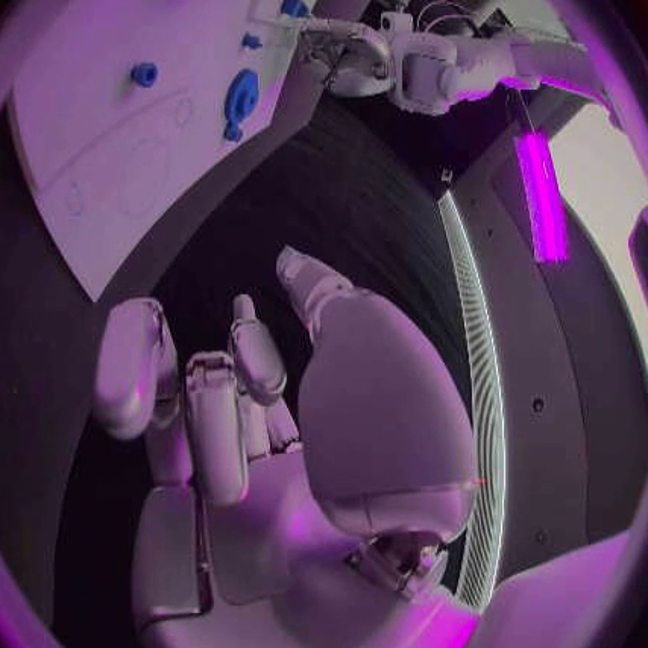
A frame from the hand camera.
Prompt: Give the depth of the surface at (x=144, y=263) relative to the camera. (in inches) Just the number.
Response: 7.2

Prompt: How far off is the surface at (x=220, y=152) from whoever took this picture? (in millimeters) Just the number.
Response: 226

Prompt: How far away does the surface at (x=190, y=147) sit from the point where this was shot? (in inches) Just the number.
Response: 6.3

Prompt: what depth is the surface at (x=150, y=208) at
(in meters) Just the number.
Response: 0.150

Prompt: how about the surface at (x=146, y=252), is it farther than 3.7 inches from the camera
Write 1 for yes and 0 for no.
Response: 1

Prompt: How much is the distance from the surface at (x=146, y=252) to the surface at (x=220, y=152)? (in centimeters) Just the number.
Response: 15.0

